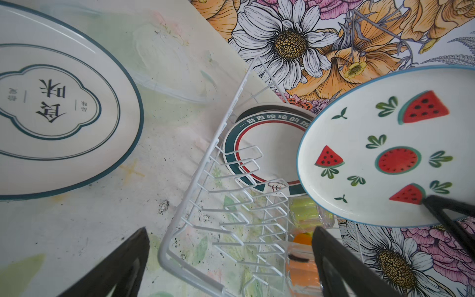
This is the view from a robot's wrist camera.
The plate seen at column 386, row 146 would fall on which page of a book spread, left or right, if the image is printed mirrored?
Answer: Left
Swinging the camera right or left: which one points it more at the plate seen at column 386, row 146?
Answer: Right
